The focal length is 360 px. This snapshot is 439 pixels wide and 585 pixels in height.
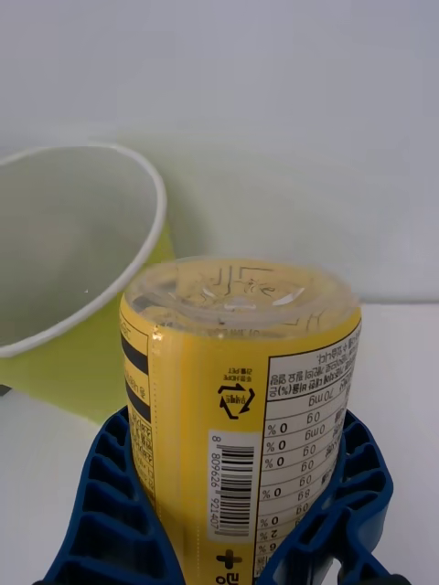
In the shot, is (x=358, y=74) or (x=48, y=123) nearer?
(x=358, y=74)

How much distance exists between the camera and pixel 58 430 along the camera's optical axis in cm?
40.4

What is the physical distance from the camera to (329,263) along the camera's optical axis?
1.313 feet

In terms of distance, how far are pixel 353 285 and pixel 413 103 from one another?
21.8 centimetres

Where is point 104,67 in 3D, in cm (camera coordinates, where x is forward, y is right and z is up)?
(25.2, -7.9, 16.2)

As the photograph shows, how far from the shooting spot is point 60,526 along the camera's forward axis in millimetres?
345

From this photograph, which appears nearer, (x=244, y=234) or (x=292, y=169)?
(x=292, y=169)

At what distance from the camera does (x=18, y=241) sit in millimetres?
351

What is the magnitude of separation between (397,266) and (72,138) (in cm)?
34.7

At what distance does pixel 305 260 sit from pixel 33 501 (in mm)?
382

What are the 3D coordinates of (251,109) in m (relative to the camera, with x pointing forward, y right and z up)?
(0.265, 0.027, 0.138)

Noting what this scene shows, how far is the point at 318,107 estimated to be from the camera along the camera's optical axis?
0.258 meters

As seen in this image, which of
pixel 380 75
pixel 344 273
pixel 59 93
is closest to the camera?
pixel 380 75

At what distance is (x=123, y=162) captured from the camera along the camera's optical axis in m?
0.296

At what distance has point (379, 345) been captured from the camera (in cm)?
40.9

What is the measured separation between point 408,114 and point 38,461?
47.1 centimetres

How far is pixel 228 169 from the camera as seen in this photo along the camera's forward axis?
313mm

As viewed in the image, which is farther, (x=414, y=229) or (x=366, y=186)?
(x=414, y=229)

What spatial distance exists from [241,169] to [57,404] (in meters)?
0.243

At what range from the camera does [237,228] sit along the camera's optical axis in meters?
0.373

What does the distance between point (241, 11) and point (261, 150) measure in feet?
0.318

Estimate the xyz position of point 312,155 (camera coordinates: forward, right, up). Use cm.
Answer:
(29.1, 7.9, 11.4)

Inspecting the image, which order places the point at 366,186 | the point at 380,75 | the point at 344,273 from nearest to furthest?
1. the point at 380,75
2. the point at 366,186
3. the point at 344,273
